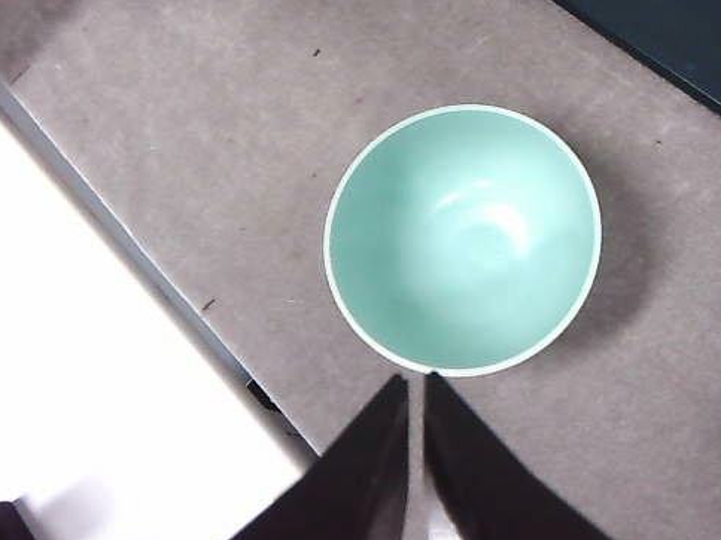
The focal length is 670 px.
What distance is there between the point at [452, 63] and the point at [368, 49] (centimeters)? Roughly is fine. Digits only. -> 5
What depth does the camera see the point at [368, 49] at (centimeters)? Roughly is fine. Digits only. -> 38
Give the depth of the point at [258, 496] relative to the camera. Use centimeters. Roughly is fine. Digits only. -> 34
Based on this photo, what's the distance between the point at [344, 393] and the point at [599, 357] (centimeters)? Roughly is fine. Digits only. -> 12
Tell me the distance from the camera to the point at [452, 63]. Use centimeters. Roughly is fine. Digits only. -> 36
